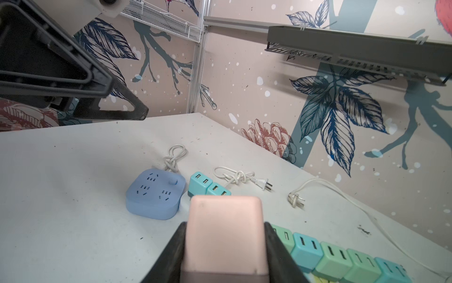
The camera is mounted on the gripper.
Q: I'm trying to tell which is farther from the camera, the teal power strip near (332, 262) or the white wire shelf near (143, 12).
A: the white wire shelf
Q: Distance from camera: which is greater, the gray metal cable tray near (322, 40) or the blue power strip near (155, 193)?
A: the gray metal cable tray
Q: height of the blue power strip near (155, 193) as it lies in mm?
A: 30 millimetres
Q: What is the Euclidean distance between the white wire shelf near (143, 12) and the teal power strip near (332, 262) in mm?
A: 785 millimetres
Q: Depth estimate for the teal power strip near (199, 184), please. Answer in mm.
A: 291 millimetres
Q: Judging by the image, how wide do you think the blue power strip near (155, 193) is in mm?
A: 99 millimetres
